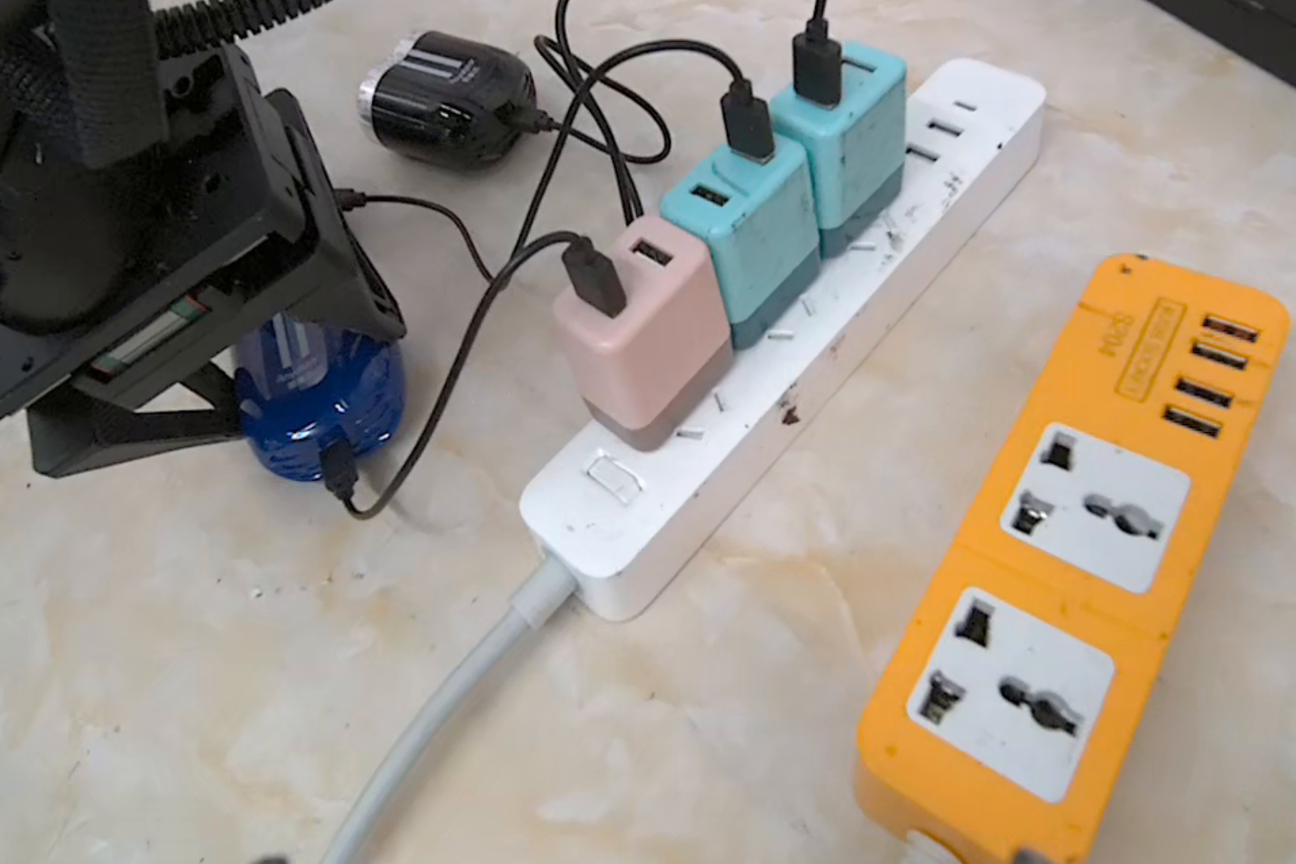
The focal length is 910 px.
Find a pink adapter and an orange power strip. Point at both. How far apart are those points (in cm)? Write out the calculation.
Pink adapter: pixel (637, 343), depth ≈ 22.8 cm
Orange power strip: pixel (1082, 553), depth ≈ 21.3 cm
Difference in the image plane ≈ 11.4 cm
Depth difference = 22.8 − 21.3 = 1.5 cm
Total distance = √(difference in the image plane² + depth difference²) = √(11.4² + 1.5²) = 11.5 cm
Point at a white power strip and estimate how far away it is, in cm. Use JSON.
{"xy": [796, 410], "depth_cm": 27.4}
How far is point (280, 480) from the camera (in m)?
0.313
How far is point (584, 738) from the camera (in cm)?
24.2
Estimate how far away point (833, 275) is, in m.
0.284
